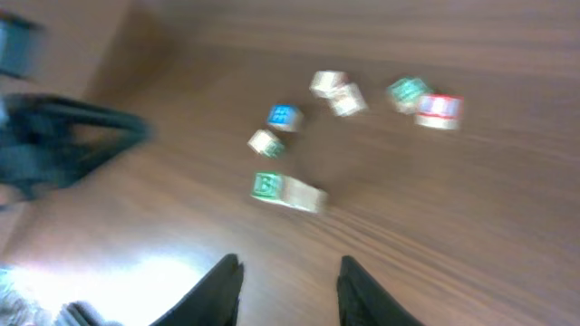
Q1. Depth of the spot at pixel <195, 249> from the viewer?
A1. 49.3 centimeters

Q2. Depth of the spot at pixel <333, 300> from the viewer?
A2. 37.3 centimeters

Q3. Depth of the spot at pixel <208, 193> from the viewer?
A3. 51.8 centimeters

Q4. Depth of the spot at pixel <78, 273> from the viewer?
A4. 60.5 centimeters

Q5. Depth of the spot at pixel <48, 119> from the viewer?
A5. 22.1 centimeters

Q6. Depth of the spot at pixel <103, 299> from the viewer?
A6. 55.1 centimeters

